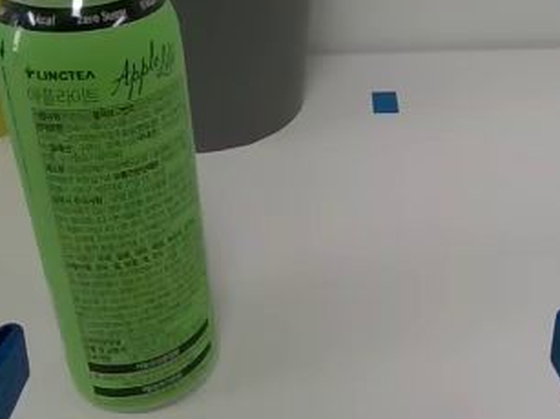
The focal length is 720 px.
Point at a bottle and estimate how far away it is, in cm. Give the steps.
Location: (92, 82)
Endpoints: (13, 147), (190, 121)
Size in the image = √((190 − 13)² + (147 − 121)²) = 179 px
True size ≈ 5.9 cm
Depth = focal length × true size / size in the image = 720 × 5.9 / 179 = 23.7 cm
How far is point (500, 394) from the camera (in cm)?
28.8
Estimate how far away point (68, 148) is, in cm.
22.8
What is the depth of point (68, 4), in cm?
21.6
